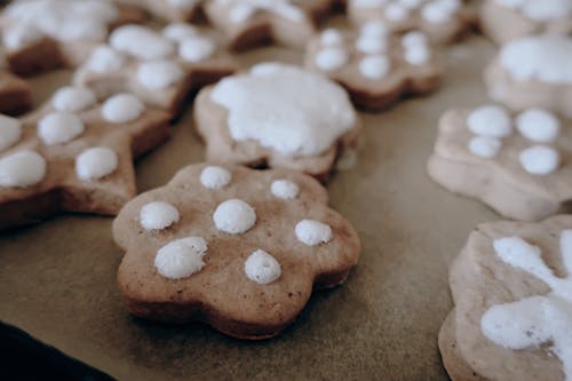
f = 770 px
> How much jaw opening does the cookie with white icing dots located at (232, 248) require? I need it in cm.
The cookie with white icing dots located at (232, 248): about 5.9 centimetres.
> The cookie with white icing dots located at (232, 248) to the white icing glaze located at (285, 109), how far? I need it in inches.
That's roughly 2.1 inches.
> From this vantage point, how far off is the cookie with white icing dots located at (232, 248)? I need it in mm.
Roughly 192 millimetres from the viewpoint.
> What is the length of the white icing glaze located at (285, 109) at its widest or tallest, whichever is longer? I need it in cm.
It's about 4.3 centimetres long.
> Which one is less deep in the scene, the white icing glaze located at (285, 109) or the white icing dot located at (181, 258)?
The white icing dot is closer.
